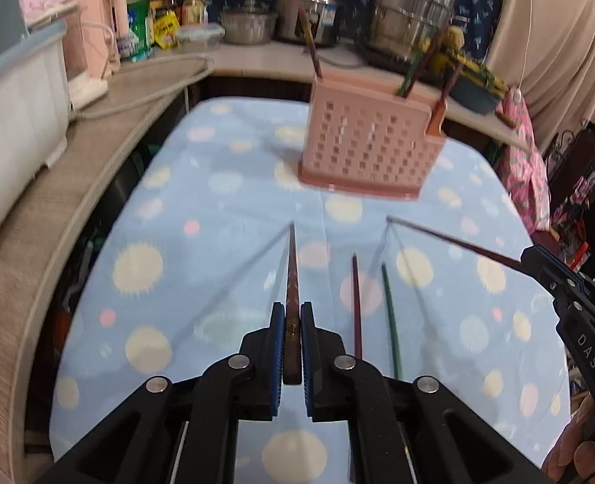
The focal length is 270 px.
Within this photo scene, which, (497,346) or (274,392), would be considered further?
(497,346)

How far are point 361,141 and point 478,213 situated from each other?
258 millimetres

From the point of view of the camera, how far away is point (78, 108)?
1.024ft

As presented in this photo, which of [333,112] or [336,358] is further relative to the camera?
[333,112]

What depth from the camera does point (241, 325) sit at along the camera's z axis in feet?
0.779

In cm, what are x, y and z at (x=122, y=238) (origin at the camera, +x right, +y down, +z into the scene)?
(-20.6, -0.4, 27.0)

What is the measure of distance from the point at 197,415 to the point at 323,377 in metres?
0.037

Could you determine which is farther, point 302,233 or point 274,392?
point 302,233

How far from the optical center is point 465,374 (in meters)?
0.226

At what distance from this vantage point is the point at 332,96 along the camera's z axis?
25.7 cm

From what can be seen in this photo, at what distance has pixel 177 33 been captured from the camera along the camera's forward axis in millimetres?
551

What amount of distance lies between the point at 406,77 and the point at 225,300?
343 millimetres

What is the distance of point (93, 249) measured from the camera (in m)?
0.410

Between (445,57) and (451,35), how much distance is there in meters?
0.110

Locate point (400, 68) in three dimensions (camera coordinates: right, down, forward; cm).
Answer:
(33.2, -55.0, 68.0)

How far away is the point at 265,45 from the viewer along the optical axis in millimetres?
699

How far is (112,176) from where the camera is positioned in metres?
0.261

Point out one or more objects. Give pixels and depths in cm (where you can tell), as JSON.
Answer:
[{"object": "pink perforated basket", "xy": [368, 152], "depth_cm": 31.1}, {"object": "blue planet-print tablecloth", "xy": [203, 287], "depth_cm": 25.3}, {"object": "dark red chopstick", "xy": [355, 305], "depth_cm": 26.3}, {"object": "brown chopstick", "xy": [291, 262]}, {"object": "green chopstick", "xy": [390, 314], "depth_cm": 26.1}]
